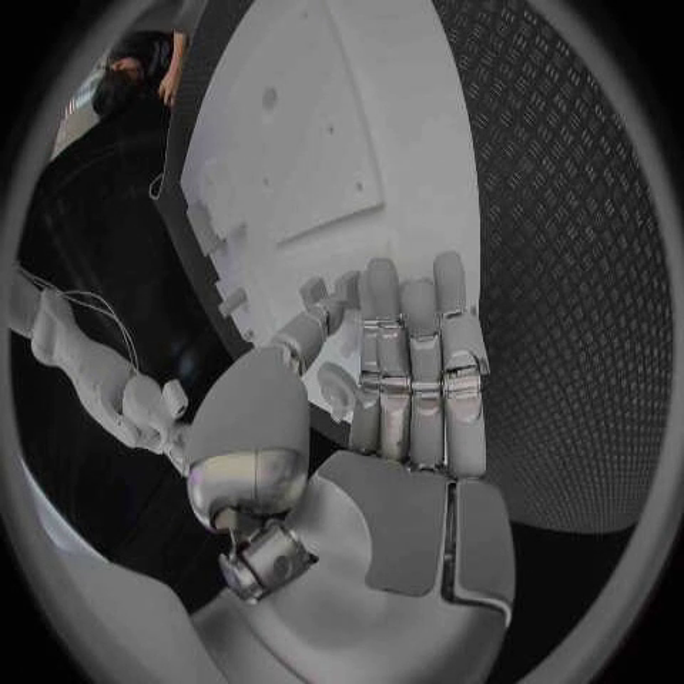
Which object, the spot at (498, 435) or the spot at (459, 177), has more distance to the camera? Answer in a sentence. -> The farther one is the spot at (498, 435).
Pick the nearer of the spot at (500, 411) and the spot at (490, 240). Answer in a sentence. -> The closer one is the spot at (490, 240).
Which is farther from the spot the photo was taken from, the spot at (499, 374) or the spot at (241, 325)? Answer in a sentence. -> I think the spot at (241, 325).
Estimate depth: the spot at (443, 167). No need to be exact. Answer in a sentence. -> That's 71 mm.
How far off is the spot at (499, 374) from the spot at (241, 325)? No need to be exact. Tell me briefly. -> About 356 mm, straight-line.
